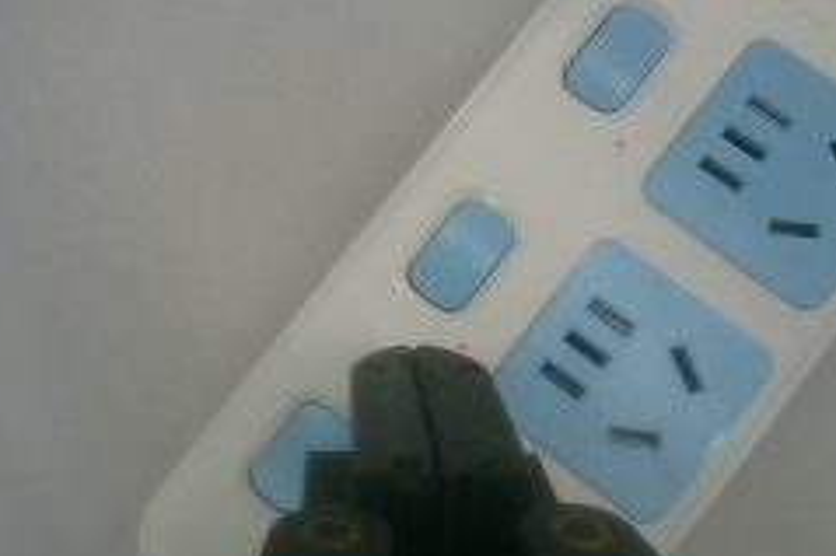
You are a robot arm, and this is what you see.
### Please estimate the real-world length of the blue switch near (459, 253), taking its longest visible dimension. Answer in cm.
1.8 centimetres.

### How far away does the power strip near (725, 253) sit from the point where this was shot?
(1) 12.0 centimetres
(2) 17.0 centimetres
(1)

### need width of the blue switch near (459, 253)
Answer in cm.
1.1 centimetres.

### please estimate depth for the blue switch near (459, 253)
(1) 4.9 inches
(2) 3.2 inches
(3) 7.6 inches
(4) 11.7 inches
(1)

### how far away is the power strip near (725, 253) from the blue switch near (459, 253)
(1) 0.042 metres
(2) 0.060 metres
(1)

